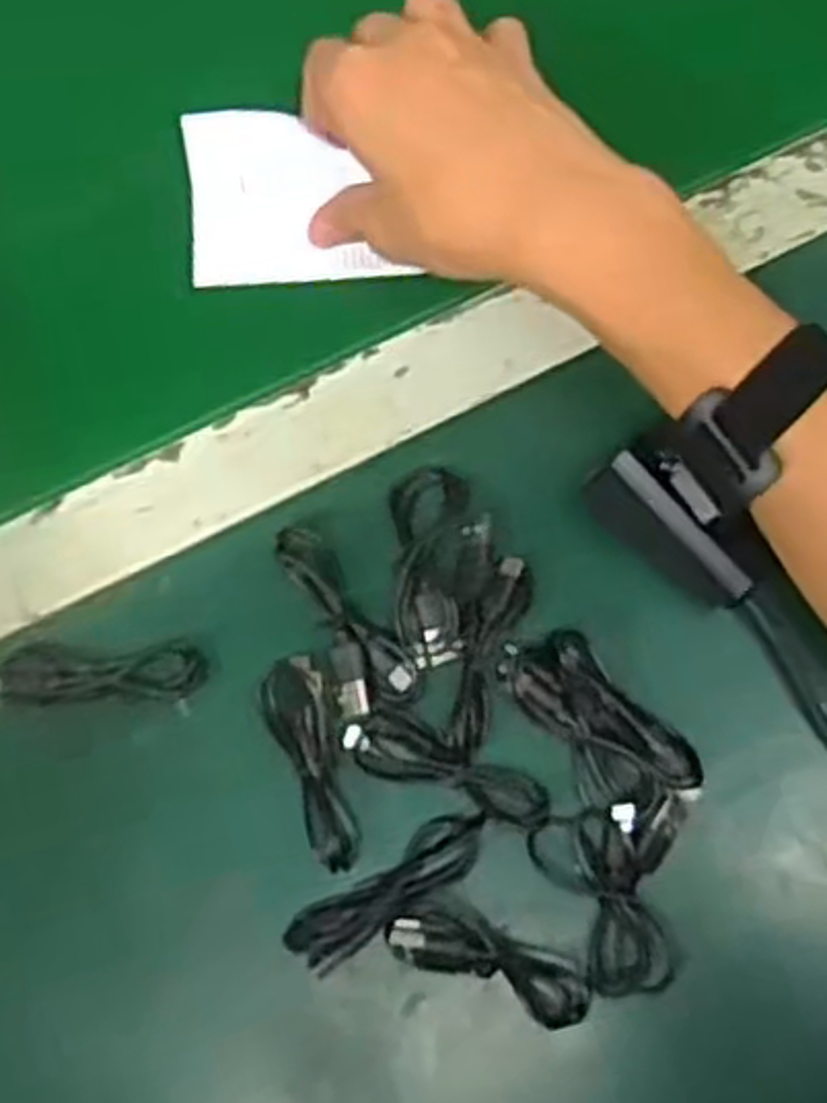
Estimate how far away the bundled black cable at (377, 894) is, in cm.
46.0
